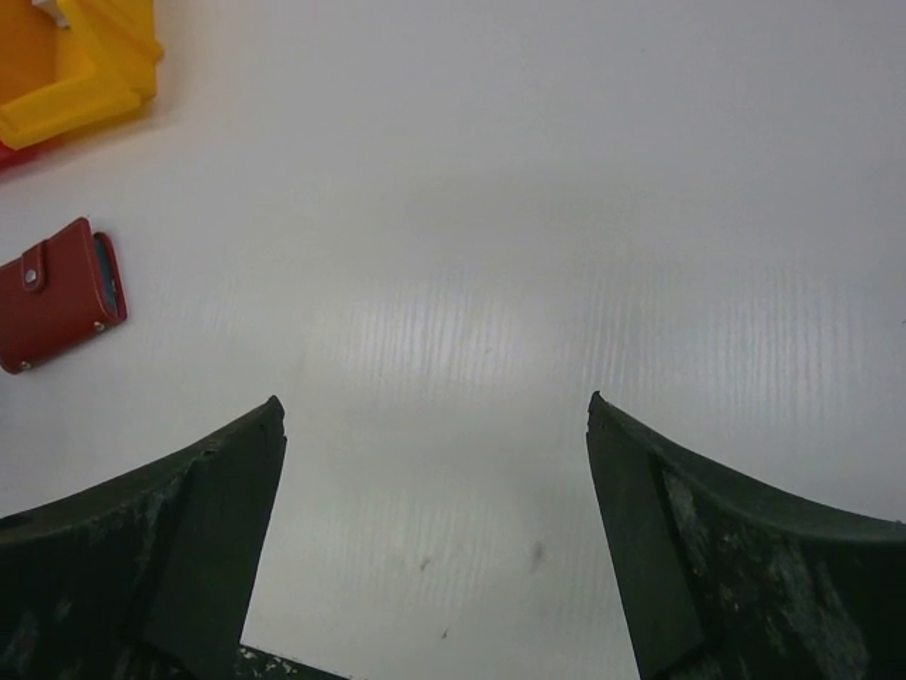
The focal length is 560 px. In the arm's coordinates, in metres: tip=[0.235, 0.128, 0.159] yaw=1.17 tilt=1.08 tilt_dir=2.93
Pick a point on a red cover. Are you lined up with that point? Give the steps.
Red cover: at (51, 286)
Spot straight below the gripper: (539, 427)
Offset right in the picture ≈ -0.335 m
Offset up in the picture ≈ 0.102 m
Picture right, in the arm's axes = (cos(yaw), sin(yaw)) = (cos(1.17), sin(1.17)) = (0.390, 0.921)
Picture up, in the arm's axes = (-sin(yaw), cos(yaw)) = (-0.921, 0.390)
Move = offset right × picture right + offset up × picture up = -0.335 × (0.390, 0.921) + 0.102 × (-0.921, 0.390) = (-0.225, -0.269) m
New position = tip + move = (0.235, 0.128) + (-0.225, -0.269) = (0.010, -0.141) m
Length of the move = √((-0.225)² + (-0.269)²) = 0.351 m
Lined up (within 0.02 m)? 0.351 ≥ 0.02, so no
